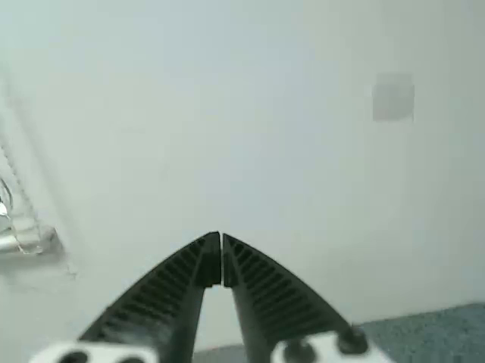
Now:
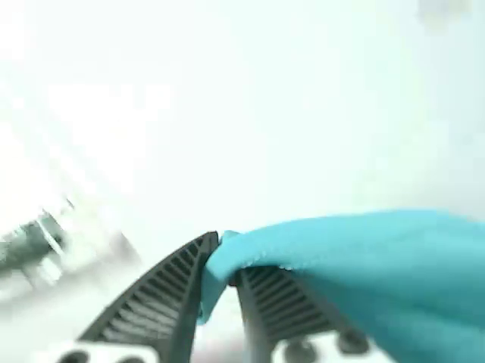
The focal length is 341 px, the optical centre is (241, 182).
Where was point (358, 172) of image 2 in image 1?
[298, 231]
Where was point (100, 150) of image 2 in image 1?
[56, 156]
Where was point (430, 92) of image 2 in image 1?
[369, 176]
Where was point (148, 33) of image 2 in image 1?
[137, 62]
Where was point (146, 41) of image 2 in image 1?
[133, 67]
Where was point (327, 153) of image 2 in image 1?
[275, 208]
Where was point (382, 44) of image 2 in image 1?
[338, 126]
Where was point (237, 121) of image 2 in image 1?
[200, 160]
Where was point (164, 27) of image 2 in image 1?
[154, 61]
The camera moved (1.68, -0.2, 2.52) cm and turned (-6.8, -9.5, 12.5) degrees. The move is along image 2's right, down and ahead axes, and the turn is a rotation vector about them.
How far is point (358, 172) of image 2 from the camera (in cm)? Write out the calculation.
Same point in image 1: (298, 231)
Lens distortion: small
Without the rotation = (298, 231) rotated by (6.8, 9.5, -12.5) degrees = (363, 171)
Shift in x = 363 - 358 = 5 px, too small to triangulate
Estimated depth: about 51.0 cm
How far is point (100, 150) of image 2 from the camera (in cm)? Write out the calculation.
Same point in image 1: (56, 156)
Lens distortion: small
Without the rotation = (56, 156) rotated by (6.8, 9.5, -12.5) degrees = (117, 151)
Shift in x = 117 - 100 = 17 px
Pixels from centre = 117 - 241 = -124 px
Depth = (focal length * move right - pixels from centre * move ahead) / shift = (341 * 1.68 - (-124) * 2.52) / 17 = (572.88 - (-312.48)) / 17 = 885.36 / 17 = 52.1 cm
